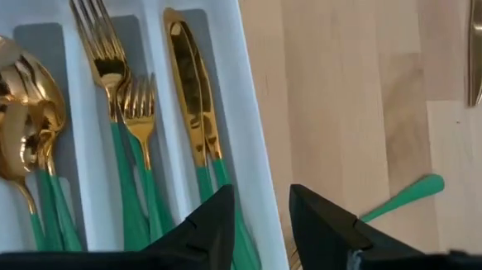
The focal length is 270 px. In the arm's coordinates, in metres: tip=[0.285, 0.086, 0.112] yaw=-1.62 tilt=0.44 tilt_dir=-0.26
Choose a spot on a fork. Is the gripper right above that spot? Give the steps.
Fork: pixel (102, 45)
Where the gripper would land: (237, 180)
Gap right in the image ≈ -0.105 m
Gap up in the image ≈ 0.101 m
Image right, in the arm's axes = (cos(yaw), sin(yaw)) = (cos(-1.62), sin(-1.62)) = (-0.049, -0.999)
Image up, in the arm's axes = (-sin(yaw), cos(yaw)) = (0.999, -0.049)
Move = gap right × image right + gap up × image up = -0.105 × (-0.049, -0.999) + 0.101 × (0.999, -0.049) = (0.106, 0.100) m
Goal = tip + move = (0.285, 0.086) + (0.106, 0.100) = (0.391, 0.186) m
Distance to move = √(0.106² + 0.100²) = 0.146 m
Lined up (within 0.02 m)? 0.146 ≥ 0.02, so no
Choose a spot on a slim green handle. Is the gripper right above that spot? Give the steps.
Slim green handle: pixel (248, 265)
Where the gripper would land: (237, 180)
Gap right in the image ≈ 0.008 m
Gap up in the image ≈ -0.069 m
Image right, in the arm's axes = (cos(yaw), sin(yaw)) = (cos(-1.62), sin(-1.62)) = (-0.049, -0.999)
Image up, in the arm's axes = (-sin(yaw), cos(yaw)) = (0.999, -0.049)
Move = gap right × image right + gap up × image up = 0.008 × (-0.049, -0.999) + (-0.069) × (0.999, -0.049) = (-0.069, -0.005) m
Goal = tip + move = (0.285, 0.086) + (-0.069, -0.005) = (0.216, 0.081) m
Distance to move = √((-0.069)² + (-0.005)²) = 0.069 m
Lined up (within 0.02 m)? 0.069 ≥ 0.02, so no
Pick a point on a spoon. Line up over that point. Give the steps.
Spoon: pixel (12, 140)
Where the gripper would land: (237, 180)
Gap right in the image ≈ -0.157 m
Gap up in the image ≈ 0.027 m
Image right, in the arm's axes = (cos(yaw), sin(yaw)) = (cos(-1.62), sin(-1.62)) = (-0.049, -0.999)
Image up, in the arm's axes = (-sin(yaw), cos(yaw)) = (0.999, -0.049)
Move = gap right × image right + gap up × image up = -0.157 × (-0.049, -0.999) + 0.027 × (0.999, -0.049) = (0.035, 0.156) m
Goal = tip + move = (0.285, 0.086) + (0.035, 0.156) = (0.320, 0.242) m
Distance to move = √(0.035² + 0.156²) = 0.160 m
Lined up already (within 0.02 m)? 0.160 ≥ 0.02, so no
